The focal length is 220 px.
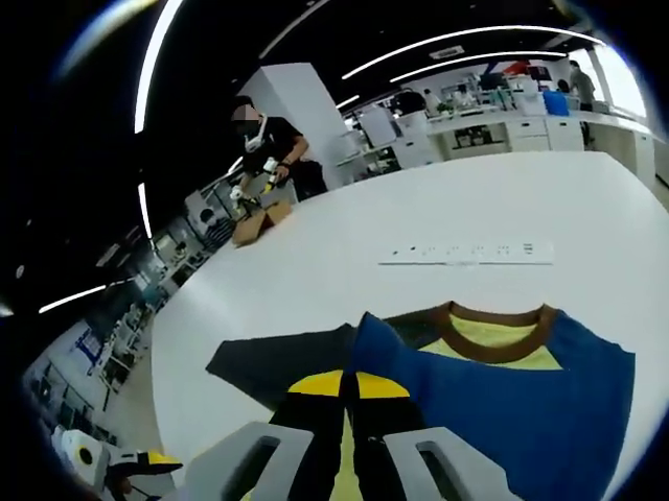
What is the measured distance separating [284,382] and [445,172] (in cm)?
70.3

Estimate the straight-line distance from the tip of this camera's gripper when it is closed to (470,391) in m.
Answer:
0.102

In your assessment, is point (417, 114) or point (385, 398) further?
point (417, 114)

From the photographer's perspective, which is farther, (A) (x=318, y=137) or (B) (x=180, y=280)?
(B) (x=180, y=280)

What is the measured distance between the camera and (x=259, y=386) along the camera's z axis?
0.276 m

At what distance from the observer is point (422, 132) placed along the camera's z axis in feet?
5.774

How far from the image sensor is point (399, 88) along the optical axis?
12.926ft

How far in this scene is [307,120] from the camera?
2.396m

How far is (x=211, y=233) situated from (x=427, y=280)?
2.773m

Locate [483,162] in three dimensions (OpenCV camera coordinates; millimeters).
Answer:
(451, -346, 559)

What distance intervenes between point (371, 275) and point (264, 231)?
891mm

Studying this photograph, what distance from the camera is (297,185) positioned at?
4.441ft

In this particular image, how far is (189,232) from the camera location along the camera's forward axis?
183.27 inches

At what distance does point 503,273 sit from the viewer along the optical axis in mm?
239

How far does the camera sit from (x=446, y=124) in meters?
1.867

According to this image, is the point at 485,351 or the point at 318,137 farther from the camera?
the point at 318,137

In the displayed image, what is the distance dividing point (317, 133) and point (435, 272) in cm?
284.4

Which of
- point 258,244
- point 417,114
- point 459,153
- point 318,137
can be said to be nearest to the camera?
point 258,244

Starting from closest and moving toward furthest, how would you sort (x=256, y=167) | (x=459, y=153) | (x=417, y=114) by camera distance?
1. (x=256, y=167)
2. (x=417, y=114)
3. (x=459, y=153)

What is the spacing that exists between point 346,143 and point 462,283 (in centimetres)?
255.0

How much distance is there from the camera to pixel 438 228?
395 mm

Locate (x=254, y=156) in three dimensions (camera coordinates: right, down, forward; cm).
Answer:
(-60.3, -75.2, 125.6)

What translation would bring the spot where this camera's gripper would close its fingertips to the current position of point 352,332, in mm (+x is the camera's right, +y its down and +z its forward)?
(-1, 31, 162)

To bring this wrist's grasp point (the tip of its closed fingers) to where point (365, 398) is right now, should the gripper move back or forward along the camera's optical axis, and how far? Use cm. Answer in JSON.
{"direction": "back", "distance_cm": 4.8}

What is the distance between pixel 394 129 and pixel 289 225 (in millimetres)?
1762

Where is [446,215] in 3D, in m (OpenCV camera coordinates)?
(0.209, -0.108, 0.412)

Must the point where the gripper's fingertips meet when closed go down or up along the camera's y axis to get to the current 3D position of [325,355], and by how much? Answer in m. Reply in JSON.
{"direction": "down", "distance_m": 0.061}
